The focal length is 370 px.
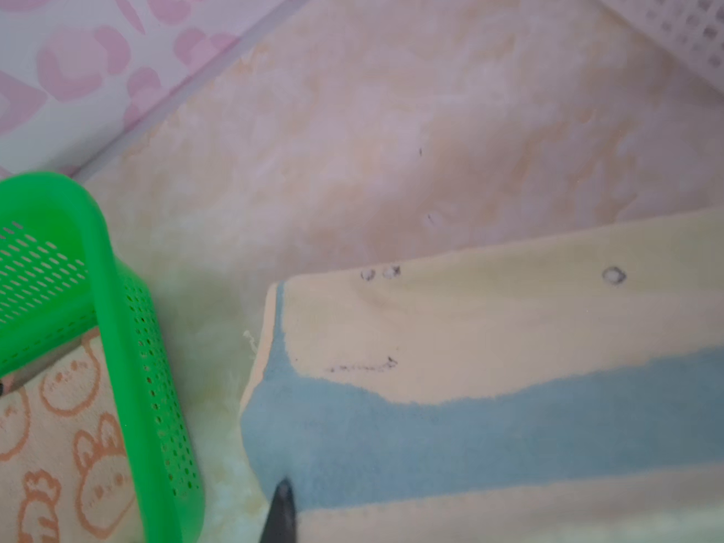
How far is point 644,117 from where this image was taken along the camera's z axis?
0.27m

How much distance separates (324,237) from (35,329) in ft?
0.81

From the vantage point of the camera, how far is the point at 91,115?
0.31 meters

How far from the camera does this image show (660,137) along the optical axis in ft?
0.85

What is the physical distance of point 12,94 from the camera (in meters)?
0.26

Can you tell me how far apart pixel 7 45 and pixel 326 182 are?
0.25m

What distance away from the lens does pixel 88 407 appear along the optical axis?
207 millimetres

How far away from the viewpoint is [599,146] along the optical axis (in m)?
0.26

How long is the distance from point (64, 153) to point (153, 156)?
100 millimetres

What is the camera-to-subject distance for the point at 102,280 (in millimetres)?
167

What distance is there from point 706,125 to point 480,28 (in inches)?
5.76

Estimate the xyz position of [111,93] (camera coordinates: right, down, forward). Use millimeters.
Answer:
(-224, -150, 304)

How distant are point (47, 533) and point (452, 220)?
32.2 cm

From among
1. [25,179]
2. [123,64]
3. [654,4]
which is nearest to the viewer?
[25,179]

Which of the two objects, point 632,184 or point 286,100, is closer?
point 632,184

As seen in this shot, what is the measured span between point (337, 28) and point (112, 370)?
29.3 centimetres

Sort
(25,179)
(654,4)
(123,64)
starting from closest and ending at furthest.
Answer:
1. (25,179)
2. (654,4)
3. (123,64)

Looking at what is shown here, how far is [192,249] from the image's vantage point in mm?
275

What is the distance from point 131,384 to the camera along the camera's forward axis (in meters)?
0.15

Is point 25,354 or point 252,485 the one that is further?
point 25,354

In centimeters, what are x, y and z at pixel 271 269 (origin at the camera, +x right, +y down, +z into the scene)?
(-6.8, -0.1, 26.4)

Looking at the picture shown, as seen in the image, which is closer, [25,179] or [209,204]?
[25,179]

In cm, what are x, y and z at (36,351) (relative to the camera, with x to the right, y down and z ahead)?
(-26.4, 6.1, 25.7)
